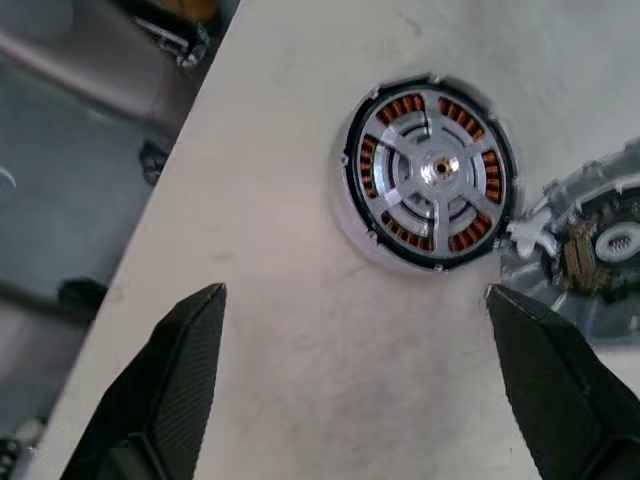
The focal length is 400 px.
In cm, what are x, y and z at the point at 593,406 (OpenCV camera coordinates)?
(4.6, 2.7, 6.4)

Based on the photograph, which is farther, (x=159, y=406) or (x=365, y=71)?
(x=365, y=71)

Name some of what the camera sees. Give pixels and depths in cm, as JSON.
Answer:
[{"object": "silver spoked rotor", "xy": [439, 167], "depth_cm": 20.5}]

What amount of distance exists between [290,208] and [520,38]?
0.650 ft

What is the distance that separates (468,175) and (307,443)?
0.499ft

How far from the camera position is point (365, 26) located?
0.23 metres

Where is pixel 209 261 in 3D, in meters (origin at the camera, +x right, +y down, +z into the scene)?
(-0.047, 0.010, 0.180)

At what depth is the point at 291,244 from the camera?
19.1cm

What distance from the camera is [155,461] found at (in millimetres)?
63

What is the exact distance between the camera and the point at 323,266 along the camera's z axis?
7.60 inches

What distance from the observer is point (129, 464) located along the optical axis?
0.06 meters

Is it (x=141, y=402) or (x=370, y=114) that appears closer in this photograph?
(x=141, y=402)

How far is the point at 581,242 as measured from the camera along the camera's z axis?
0.16 meters

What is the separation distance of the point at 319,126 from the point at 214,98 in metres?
0.05

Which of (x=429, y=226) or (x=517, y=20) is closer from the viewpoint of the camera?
(x=429, y=226)

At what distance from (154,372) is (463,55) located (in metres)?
0.25

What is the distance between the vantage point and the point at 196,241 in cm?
18.0

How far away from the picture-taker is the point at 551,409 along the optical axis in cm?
7.4
